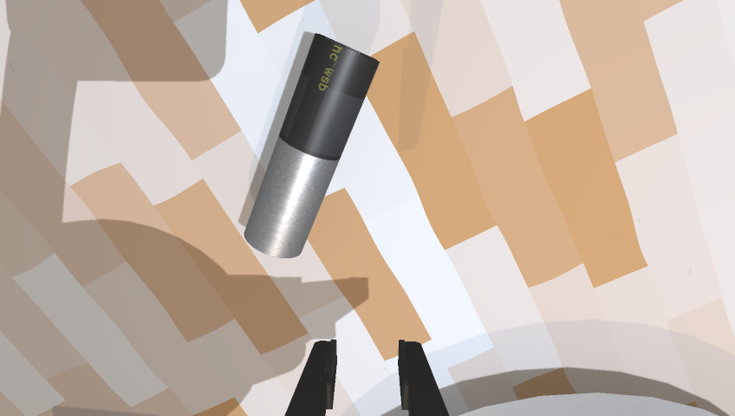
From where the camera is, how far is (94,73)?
0.143 m

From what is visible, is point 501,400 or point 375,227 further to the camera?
point 501,400

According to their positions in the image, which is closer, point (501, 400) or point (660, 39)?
point (660, 39)

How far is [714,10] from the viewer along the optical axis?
13.6 cm

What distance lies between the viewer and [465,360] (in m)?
0.181

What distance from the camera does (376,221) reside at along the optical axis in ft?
0.525

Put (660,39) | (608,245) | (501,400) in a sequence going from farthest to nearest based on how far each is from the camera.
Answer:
(501,400) > (608,245) > (660,39)

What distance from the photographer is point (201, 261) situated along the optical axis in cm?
16.6

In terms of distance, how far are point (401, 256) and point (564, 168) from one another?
67 millimetres

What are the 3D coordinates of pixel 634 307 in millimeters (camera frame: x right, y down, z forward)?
(107, 40, 172)

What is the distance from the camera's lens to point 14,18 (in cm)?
13.7

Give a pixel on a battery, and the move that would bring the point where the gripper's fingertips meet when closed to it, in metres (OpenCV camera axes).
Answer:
(309, 146), offset (-0.017, -0.061, 0.000)

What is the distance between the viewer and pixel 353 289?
17.0 cm

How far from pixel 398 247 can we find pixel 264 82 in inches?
2.98

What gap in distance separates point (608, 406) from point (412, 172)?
4.75 inches

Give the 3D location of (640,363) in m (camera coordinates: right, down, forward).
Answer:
(0.114, 0.065, 0.181)

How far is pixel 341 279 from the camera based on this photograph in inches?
6.63

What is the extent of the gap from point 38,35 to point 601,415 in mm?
245
